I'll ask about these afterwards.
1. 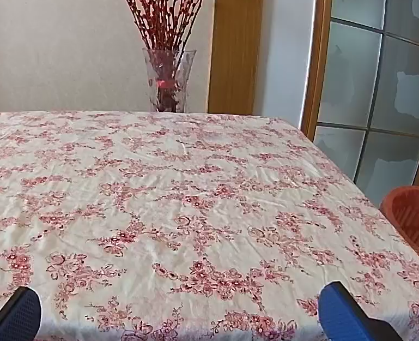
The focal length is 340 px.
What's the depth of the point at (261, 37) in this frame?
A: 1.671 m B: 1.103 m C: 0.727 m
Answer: B
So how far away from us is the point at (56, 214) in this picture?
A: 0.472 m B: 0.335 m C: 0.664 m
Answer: B
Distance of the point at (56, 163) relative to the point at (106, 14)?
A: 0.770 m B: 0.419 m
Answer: A
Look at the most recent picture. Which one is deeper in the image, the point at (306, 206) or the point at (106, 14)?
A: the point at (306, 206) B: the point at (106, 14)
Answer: B
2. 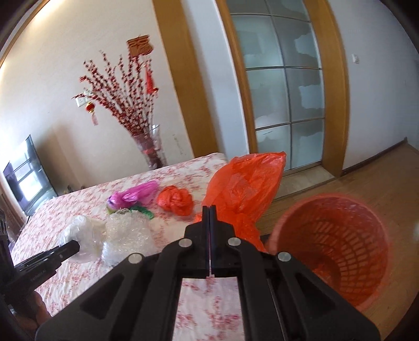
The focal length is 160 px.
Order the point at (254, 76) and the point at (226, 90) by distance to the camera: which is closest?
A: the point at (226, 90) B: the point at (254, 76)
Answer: A
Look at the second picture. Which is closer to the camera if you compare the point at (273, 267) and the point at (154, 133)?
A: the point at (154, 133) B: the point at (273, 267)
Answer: B
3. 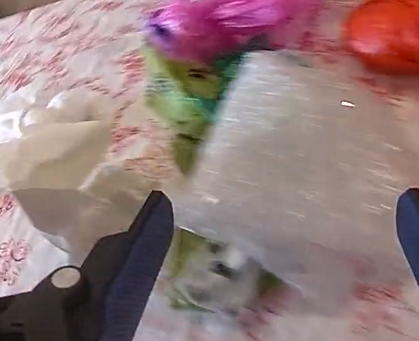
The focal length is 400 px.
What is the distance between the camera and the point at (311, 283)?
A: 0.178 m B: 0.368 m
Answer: A
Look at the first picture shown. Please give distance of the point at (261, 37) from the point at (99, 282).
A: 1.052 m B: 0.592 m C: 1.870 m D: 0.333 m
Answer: A
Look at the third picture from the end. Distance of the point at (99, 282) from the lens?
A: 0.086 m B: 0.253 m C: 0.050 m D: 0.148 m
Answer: B
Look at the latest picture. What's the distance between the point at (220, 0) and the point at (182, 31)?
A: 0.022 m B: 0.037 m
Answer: B
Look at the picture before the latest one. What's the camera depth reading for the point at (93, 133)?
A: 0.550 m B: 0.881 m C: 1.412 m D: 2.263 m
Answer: B
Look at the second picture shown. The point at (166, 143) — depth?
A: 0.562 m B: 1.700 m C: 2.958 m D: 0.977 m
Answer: D
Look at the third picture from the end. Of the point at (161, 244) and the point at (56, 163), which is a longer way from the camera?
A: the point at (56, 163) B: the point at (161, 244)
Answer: A
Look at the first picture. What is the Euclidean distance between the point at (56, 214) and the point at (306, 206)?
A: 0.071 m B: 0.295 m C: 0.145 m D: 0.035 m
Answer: B
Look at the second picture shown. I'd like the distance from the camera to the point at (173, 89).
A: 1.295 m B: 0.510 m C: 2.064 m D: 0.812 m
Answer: D
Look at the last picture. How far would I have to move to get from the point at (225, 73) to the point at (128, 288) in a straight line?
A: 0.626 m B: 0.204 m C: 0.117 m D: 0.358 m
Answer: B
